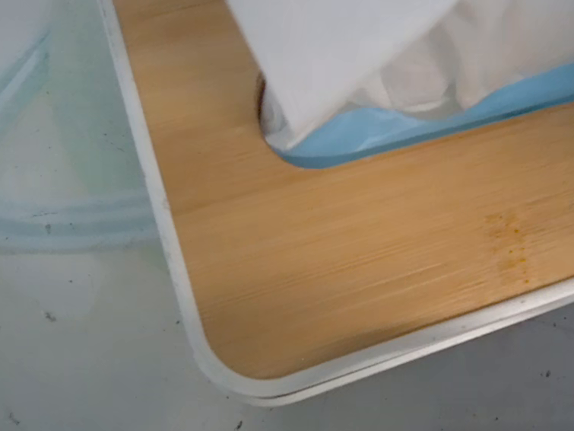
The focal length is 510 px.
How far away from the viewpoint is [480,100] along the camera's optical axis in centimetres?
12.6

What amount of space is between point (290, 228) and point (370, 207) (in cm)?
1.9

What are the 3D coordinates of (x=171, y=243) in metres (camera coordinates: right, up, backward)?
(-0.024, -0.007, -0.124)

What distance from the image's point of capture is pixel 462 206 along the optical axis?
4.74 inches

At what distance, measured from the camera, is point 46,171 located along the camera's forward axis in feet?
0.68

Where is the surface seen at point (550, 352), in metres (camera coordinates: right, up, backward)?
(0.099, -0.048, -0.172)

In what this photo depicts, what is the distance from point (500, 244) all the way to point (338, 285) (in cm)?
4.1

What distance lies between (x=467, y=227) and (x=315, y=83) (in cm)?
7.0

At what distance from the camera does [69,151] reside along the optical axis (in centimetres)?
21.0

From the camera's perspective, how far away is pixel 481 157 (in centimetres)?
12.4

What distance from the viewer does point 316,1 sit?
0.06 m

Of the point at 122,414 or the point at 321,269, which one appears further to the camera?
the point at 122,414

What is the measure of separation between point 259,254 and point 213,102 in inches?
1.42

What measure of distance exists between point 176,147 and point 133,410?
9.5 centimetres

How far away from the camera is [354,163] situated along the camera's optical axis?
12.6 centimetres

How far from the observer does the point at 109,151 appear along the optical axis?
0.21 metres

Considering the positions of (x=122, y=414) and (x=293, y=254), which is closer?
(x=293, y=254)

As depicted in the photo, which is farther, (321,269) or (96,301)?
(96,301)

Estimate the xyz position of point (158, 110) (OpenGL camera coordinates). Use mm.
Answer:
(-27, 21, -133)

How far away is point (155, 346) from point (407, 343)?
10.4cm

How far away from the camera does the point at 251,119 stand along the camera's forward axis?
0.13 m
